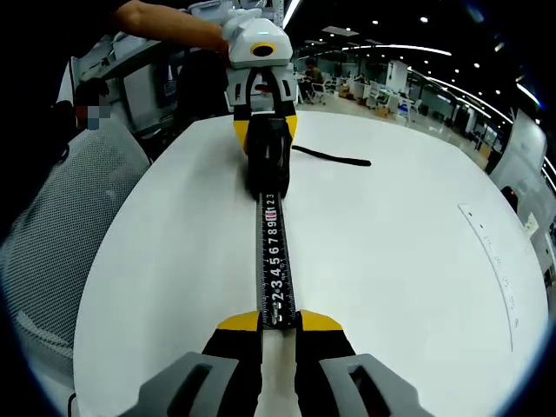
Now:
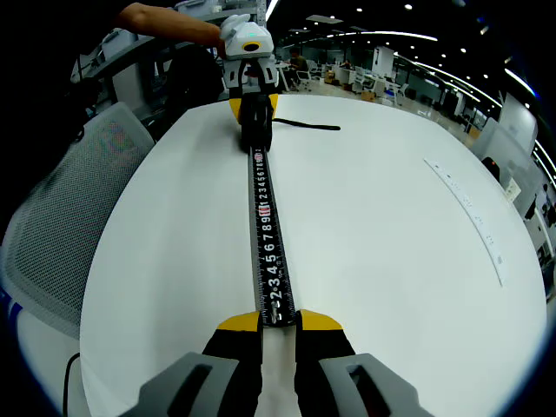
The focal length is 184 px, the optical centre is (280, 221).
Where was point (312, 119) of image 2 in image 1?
[331, 148]
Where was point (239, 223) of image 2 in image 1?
hidden
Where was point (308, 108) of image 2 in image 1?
[328, 130]
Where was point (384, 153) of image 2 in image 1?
[416, 199]
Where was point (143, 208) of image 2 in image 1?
[127, 261]
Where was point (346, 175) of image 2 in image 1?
[377, 238]
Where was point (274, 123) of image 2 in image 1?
[288, 151]
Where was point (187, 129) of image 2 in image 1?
[187, 149]
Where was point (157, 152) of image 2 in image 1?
[150, 178]
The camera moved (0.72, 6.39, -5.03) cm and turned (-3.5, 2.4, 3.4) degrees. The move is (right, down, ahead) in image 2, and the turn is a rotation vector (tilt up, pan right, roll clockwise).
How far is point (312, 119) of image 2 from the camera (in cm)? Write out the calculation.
In image 1: (331, 148)
Lens distortion: too large to triangulate
Depth by eye ≈ 36.4 cm
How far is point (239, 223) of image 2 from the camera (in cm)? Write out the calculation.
In image 1: hidden, so can't triangulate
Depth by eye ≈ 17.8 cm
